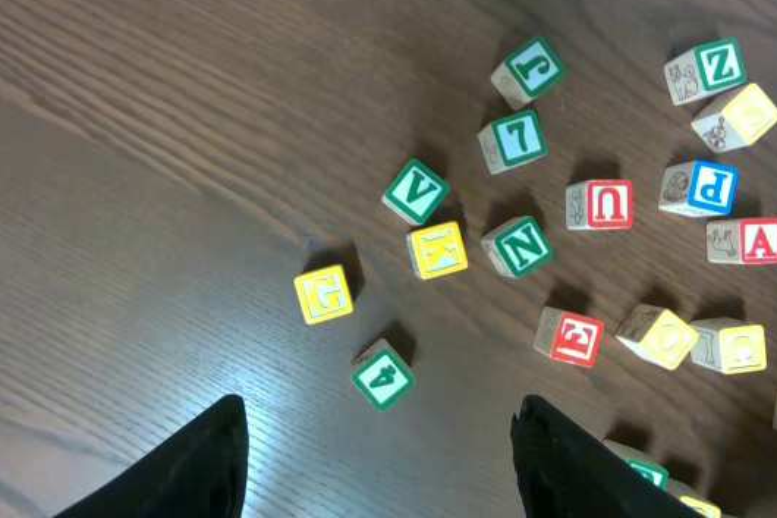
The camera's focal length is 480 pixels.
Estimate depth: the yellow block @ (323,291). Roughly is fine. approximately 29 centimetres
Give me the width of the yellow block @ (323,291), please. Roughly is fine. approximately 3 centimetres
